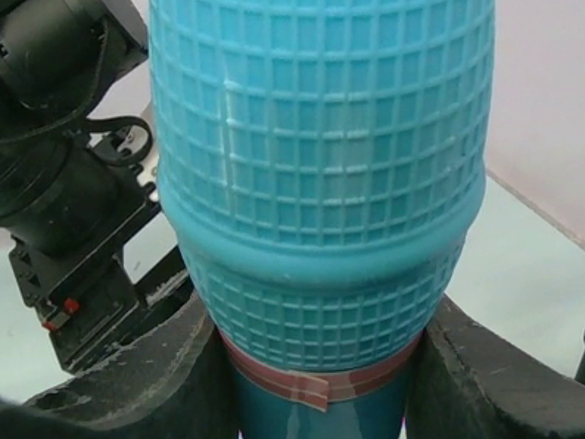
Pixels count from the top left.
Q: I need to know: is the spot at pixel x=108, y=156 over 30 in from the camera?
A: no
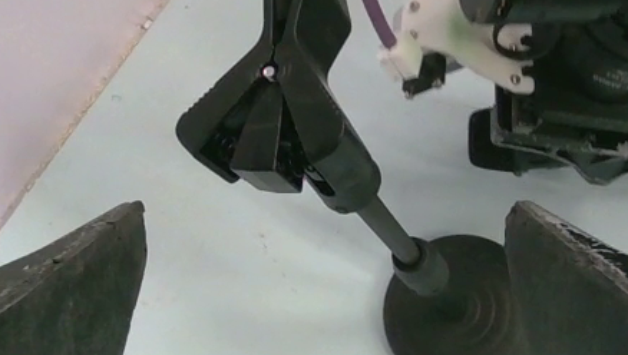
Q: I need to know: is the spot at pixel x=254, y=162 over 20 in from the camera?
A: no
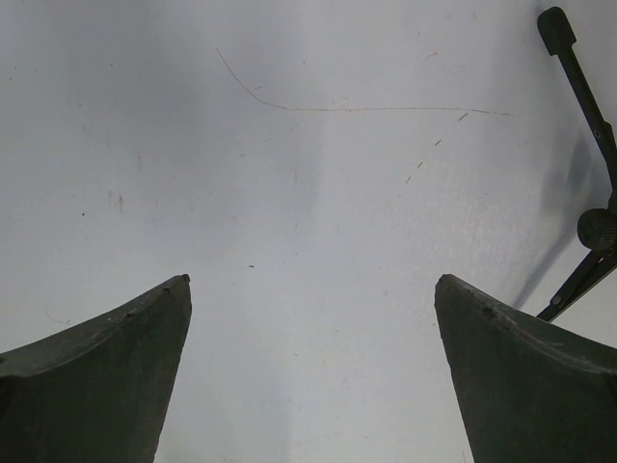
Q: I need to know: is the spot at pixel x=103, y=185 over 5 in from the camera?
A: yes
